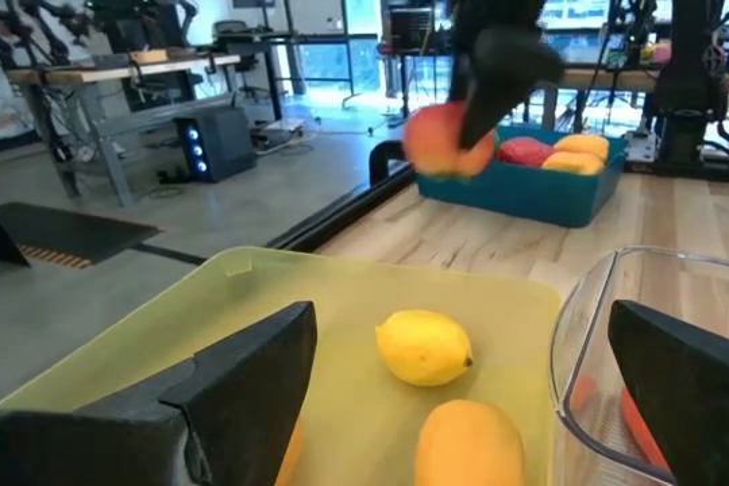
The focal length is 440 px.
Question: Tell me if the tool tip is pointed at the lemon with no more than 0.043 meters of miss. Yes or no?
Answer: No.

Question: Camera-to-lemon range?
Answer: ~0.274 meters.

